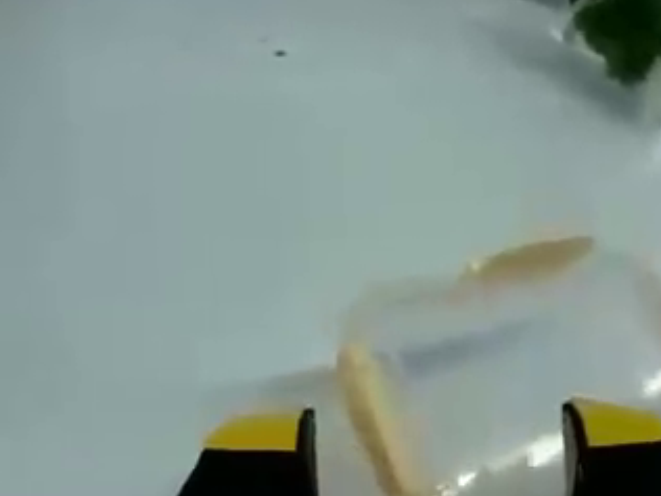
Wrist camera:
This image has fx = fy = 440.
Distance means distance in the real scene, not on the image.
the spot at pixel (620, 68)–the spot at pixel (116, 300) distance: 71.7cm
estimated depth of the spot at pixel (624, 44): 51.3cm
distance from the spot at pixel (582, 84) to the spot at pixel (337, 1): 42.7cm
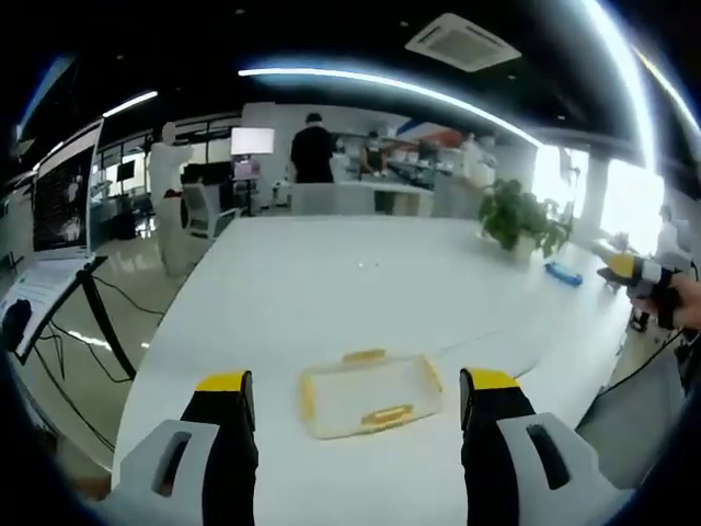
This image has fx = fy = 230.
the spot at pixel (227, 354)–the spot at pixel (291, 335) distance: 11.2cm
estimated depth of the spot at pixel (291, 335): 35.8cm
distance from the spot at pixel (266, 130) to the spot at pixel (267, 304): 261.3cm
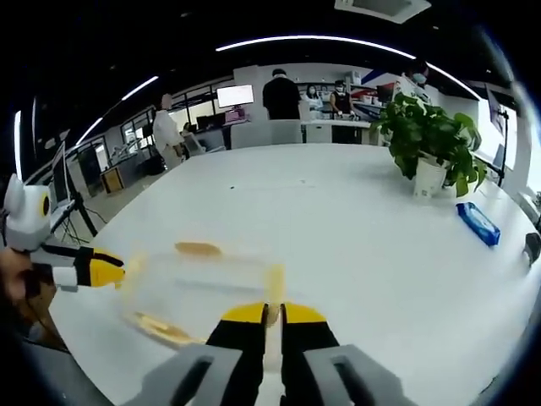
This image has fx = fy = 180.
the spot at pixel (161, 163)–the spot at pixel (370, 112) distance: 527.6cm
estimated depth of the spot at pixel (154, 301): 20.5cm
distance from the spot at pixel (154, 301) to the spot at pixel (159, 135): 192.2cm
